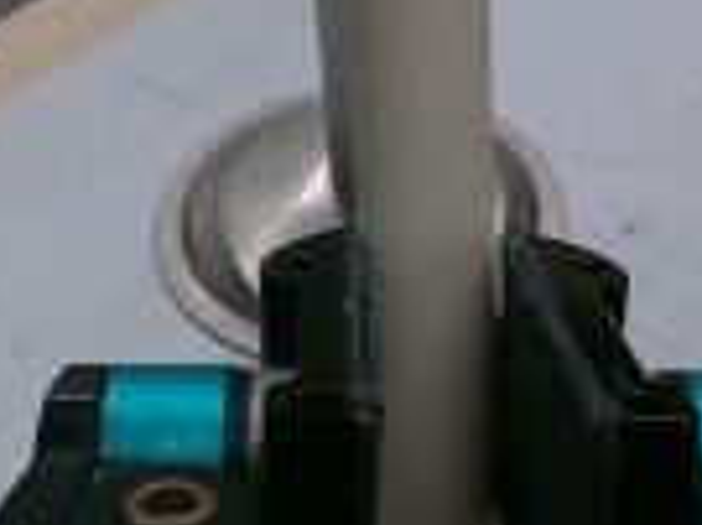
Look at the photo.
Looking at this photo, is the point at x=226, y=18 farther from the camera than the point at x=569, y=454? (yes/no)
yes
depth check: the point at x=637, y=80 vs the point at x=564, y=293, which is farther
the point at x=637, y=80
In this image, which is closer: the point at x=304, y=127 or the point at x=522, y=418?
the point at x=522, y=418
